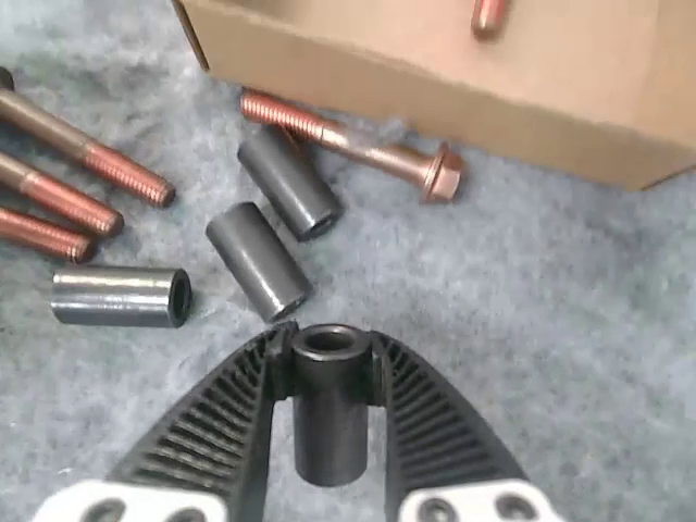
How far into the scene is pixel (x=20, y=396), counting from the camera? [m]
I'd say 0.146m.
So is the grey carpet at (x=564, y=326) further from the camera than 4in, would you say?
Yes
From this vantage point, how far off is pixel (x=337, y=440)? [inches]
Maybe 4.6in.
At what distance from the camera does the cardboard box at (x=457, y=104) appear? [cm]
Close to 13.9cm.
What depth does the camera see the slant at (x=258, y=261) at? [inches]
5.7in, roughly.
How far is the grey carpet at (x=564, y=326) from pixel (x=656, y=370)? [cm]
About 3.1cm.
